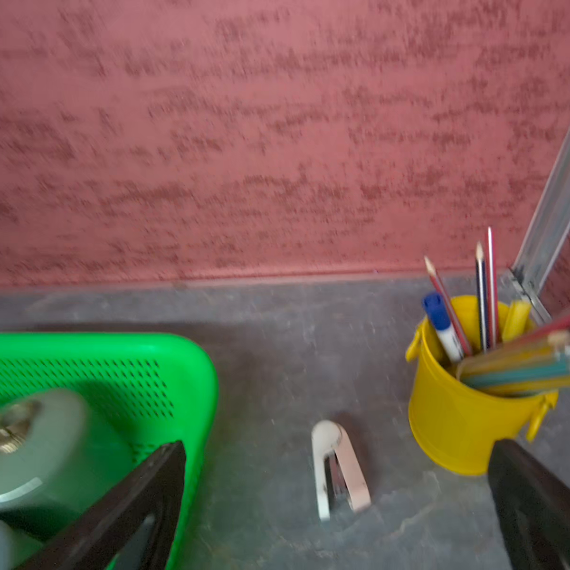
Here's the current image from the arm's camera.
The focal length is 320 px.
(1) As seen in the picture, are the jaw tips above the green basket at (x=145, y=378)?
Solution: No.
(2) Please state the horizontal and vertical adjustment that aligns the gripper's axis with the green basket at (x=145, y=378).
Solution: Left: 17.3 cm, down: 11.9 cm.
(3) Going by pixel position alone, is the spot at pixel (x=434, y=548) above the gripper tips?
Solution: No.
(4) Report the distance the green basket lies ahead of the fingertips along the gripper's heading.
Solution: 16.2 cm.
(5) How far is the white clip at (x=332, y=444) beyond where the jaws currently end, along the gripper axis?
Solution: 12.9 cm.
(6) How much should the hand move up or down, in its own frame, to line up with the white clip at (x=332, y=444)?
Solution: Down: 15.7 cm.
